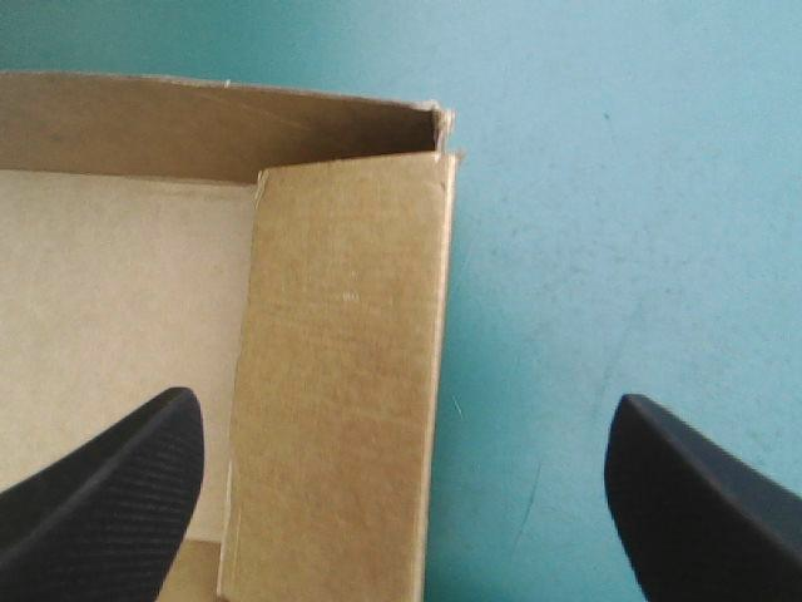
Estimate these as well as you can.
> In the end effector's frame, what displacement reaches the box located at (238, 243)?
8.1 cm left, 2.2 cm down, 18.8 cm forward
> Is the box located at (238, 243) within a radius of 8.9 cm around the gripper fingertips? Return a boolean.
false
